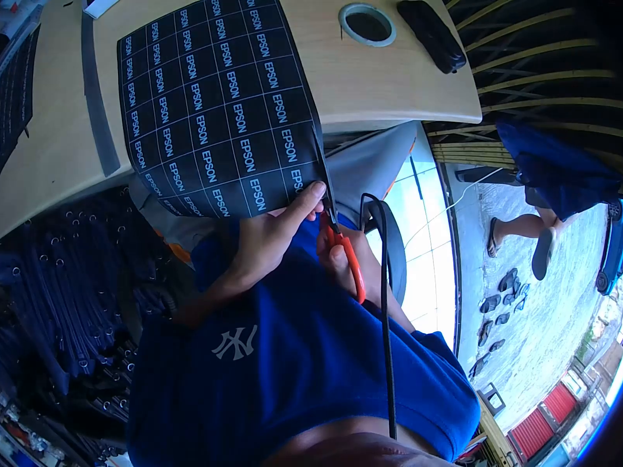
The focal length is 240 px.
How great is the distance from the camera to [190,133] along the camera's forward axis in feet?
0.664

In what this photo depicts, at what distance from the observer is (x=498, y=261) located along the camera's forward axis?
1287 millimetres

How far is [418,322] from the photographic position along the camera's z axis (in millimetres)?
1275

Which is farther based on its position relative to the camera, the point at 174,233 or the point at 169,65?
the point at 174,233

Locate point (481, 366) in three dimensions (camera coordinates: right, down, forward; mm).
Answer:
(1674, 1233, 1586)

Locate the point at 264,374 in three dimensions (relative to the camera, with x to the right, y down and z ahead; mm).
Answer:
(-35, 116, 170)

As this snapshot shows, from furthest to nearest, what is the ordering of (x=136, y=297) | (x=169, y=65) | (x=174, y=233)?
(x=136, y=297)
(x=174, y=233)
(x=169, y=65)

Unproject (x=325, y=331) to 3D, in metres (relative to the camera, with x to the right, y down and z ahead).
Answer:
(0.016, 0.101, 0.233)

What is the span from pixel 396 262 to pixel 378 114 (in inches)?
13.03

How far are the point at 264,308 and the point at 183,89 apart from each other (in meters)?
0.254

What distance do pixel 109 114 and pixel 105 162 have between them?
61mm

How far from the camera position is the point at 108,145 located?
0.192 meters

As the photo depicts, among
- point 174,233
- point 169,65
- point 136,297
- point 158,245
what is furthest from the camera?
point 158,245

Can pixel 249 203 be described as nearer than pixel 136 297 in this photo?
Yes

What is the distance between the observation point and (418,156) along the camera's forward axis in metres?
0.990

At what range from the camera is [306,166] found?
22.2cm

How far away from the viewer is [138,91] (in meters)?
0.182

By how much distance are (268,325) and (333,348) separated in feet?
0.226

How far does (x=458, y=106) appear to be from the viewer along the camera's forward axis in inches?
8.91

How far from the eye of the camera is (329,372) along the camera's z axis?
0.595 ft

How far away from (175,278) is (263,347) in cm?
50.9

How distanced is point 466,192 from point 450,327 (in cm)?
87.9

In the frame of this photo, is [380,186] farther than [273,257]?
Yes
